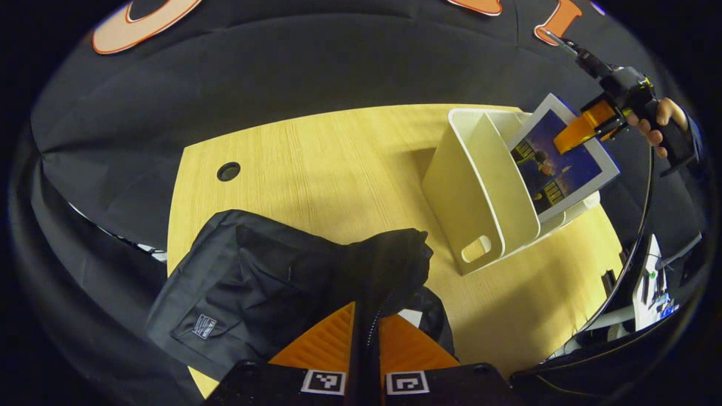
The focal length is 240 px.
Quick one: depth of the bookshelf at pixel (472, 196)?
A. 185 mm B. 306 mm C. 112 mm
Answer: B. 306 mm
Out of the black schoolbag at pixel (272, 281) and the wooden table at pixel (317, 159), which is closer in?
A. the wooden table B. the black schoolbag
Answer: B. the black schoolbag
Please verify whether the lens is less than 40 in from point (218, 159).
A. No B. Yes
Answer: B. Yes
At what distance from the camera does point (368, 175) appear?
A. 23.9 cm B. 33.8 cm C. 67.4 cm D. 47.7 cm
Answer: D. 47.7 cm
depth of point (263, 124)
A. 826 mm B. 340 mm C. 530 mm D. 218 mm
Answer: C. 530 mm
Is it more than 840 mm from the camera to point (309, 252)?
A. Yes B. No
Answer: B. No
